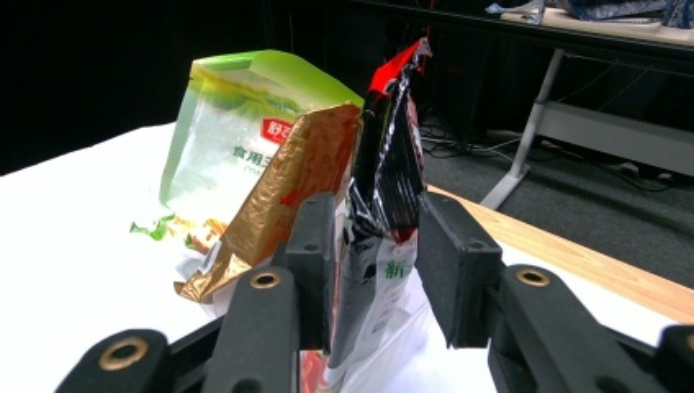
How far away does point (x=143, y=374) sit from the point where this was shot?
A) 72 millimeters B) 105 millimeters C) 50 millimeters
C
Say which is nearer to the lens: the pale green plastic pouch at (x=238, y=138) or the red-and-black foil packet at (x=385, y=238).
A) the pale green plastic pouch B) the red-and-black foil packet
B
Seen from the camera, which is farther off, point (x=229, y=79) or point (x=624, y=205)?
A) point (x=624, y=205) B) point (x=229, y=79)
A
